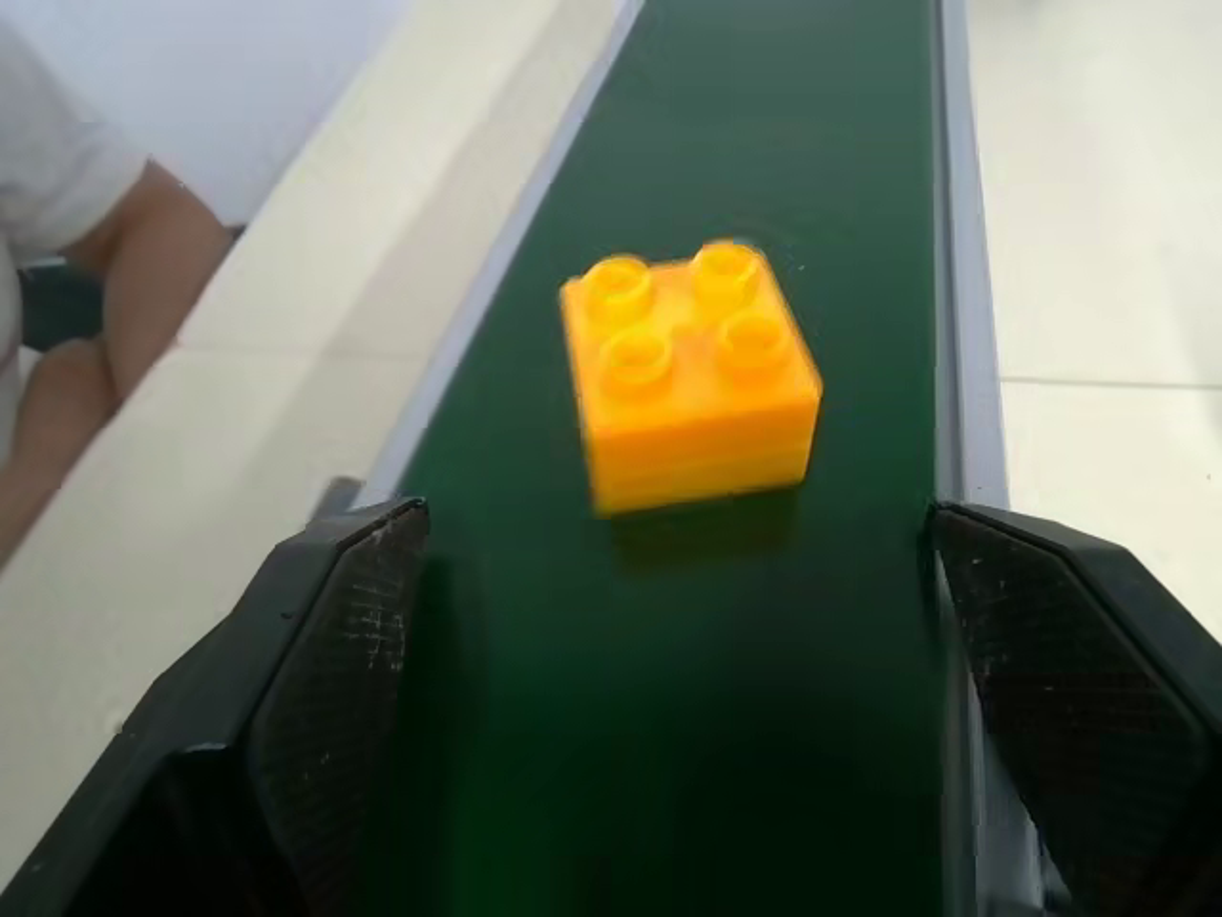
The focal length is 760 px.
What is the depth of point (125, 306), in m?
0.51
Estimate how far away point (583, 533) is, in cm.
10.8
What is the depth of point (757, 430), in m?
0.10
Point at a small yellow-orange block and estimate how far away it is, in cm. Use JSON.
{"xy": [692, 377], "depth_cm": 9.9}
